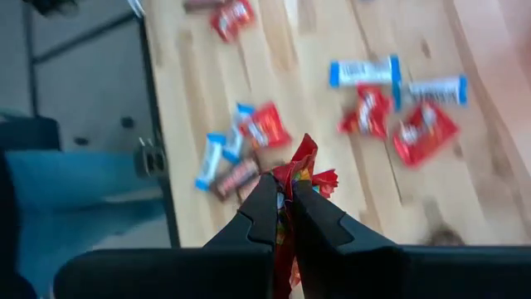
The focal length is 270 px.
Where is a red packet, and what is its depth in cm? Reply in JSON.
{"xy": [428, 129], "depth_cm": 34.2}
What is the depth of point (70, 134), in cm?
177.6
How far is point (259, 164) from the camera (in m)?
0.426
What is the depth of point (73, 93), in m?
1.801
